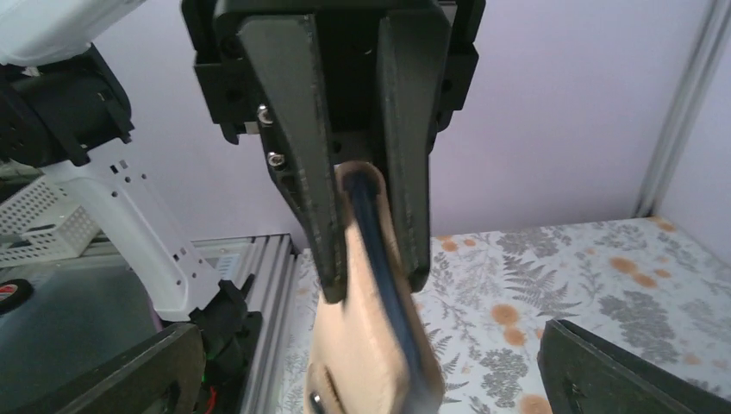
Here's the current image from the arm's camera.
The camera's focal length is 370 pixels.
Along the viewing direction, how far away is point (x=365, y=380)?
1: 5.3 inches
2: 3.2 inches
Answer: 2
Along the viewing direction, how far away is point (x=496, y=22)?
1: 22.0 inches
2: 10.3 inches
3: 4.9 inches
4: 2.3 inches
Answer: 1
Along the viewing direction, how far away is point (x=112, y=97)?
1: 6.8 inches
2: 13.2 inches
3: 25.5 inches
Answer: 2
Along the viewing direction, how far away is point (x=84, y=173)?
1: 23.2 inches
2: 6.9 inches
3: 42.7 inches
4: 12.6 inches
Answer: 4
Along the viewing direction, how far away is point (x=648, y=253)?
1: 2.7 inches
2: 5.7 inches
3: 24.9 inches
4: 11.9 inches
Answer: 3
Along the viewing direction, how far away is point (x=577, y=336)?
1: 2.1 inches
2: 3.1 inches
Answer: 2
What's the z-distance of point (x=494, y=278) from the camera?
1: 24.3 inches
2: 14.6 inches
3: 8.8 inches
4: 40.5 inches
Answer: 1
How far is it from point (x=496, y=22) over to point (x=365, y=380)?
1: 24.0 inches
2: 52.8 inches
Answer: 1
